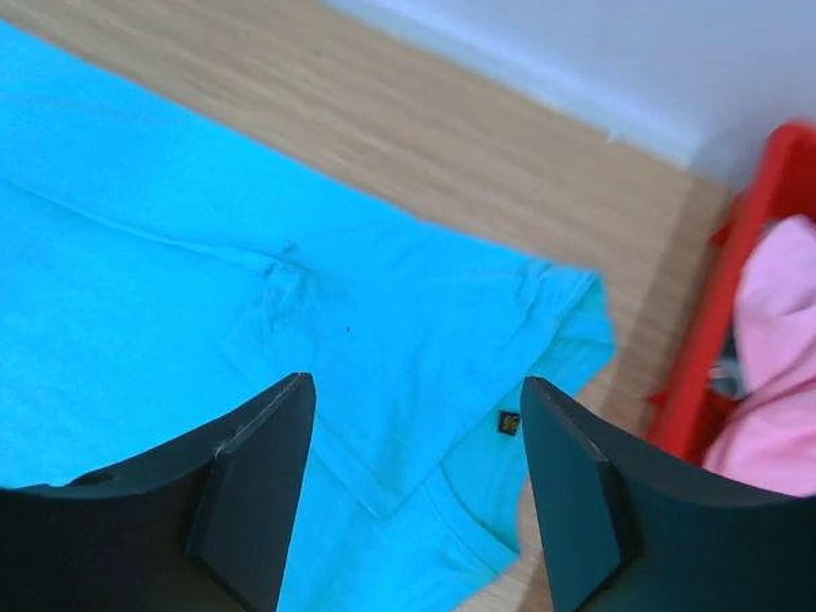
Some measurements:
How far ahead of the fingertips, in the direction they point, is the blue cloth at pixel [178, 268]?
20.7 centimeters
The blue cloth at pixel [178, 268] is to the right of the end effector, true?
no
